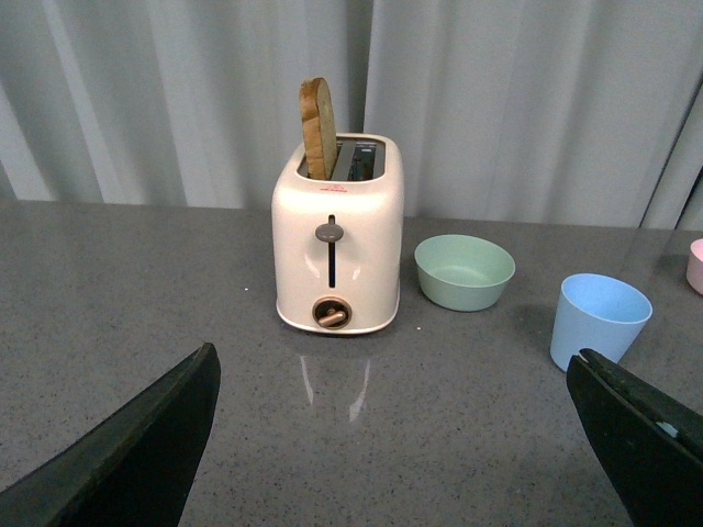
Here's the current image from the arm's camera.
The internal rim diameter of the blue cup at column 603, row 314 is 7 centimeters.
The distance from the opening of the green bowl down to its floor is 4 centimeters.
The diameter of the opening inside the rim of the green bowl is 12 centimeters.
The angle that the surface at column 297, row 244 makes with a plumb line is 0 degrees.
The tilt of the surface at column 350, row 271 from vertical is 1 degree.
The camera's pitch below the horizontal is 31 degrees.
